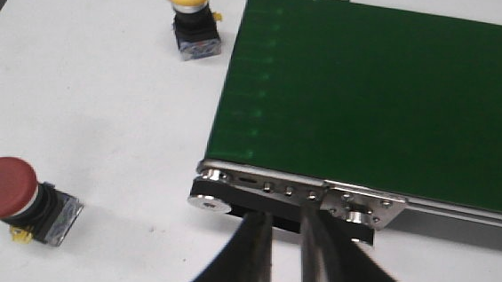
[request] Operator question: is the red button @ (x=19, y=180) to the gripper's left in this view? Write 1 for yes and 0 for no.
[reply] 1
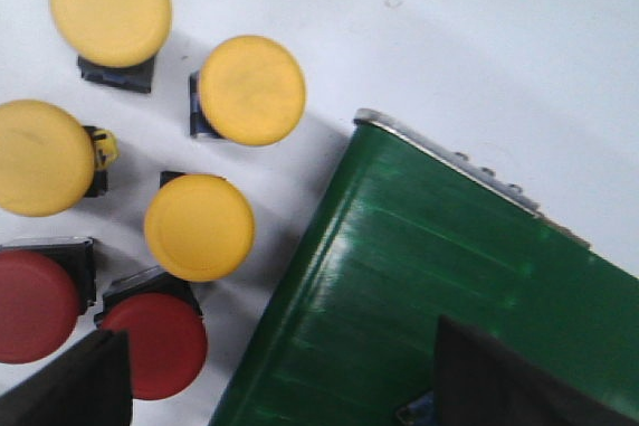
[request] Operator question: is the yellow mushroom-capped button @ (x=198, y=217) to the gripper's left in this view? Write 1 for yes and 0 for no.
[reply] 1
